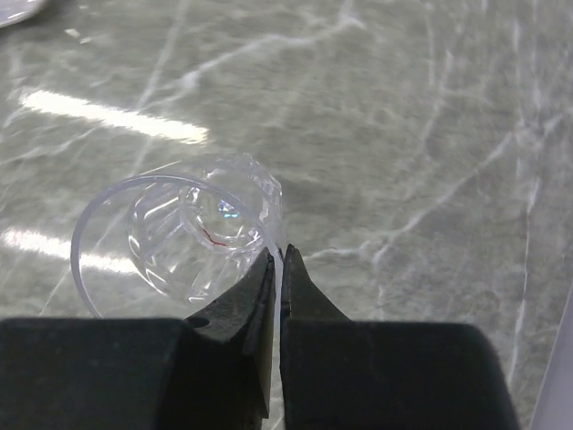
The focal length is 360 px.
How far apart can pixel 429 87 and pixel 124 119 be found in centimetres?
25.5

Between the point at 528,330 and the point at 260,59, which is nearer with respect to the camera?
the point at 260,59

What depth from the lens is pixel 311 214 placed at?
30.6cm

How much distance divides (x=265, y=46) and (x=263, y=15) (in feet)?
0.080

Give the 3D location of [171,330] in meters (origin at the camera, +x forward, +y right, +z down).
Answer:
(0.034, -0.011, 0.011)

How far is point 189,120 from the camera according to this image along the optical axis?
0.974ft

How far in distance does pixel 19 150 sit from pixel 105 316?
0.157 m

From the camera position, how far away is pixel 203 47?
0.953ft

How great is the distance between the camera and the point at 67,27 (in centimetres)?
28.8

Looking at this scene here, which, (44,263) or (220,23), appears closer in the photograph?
(220,23)

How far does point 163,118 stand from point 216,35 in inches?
3.15

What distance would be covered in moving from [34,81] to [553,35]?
431mm

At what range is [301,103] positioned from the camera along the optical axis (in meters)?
0.296

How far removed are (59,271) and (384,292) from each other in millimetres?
282

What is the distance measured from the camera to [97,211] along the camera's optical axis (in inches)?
12.04

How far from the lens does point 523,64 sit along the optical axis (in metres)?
0.294

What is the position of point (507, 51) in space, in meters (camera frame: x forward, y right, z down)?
(0.293, 0.185, -0.137)

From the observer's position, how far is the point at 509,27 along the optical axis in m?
0.291

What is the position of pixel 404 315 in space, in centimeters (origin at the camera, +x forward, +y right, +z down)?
(31.7, 10.5, 8.9)

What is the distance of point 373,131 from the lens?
0.299 m
